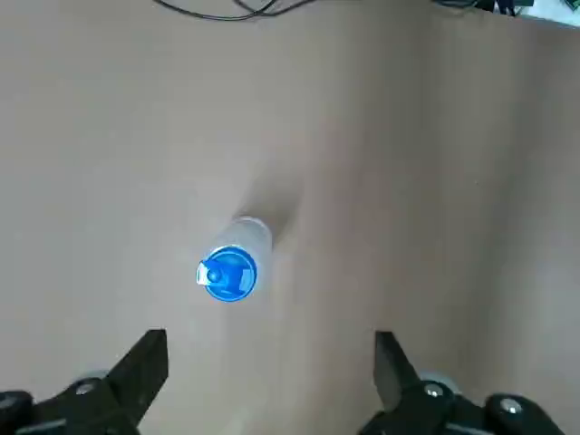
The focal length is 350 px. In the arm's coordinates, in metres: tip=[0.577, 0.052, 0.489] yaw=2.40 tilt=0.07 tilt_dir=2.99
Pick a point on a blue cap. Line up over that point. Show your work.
Blue cap: pixel (228, 272)
Going straight down, the gripper lands at: (275, 227)
Error right in the image ≈ -0.054 m
Error up in the image ≈ -0.029 m
Image right, in the arm's axes = (cos(yaw), sin(yaw)) = (cos(2.40), sin(2.40)) = (-0.737, 0.675)
Image up, in the arm's axes = (-sin(yaw), cos(yaw)) = (-0.675, -0.737)
Move = error right × image right + error up × image up = -0.054 × (-0.737, 0.675) + (-0.029) × (-0.675, -0.737) = (0.059, -0.015) m
Goal = tip + move = (0.577, 0.052) + (0.059, -0.015) = (0.636, 0.037) m
Length of the move = √(0.059² + (-0.015)²) = 0.061 m
Lined up before the move (within 0.02 m)? 0.061 ≥ 0.02, so no
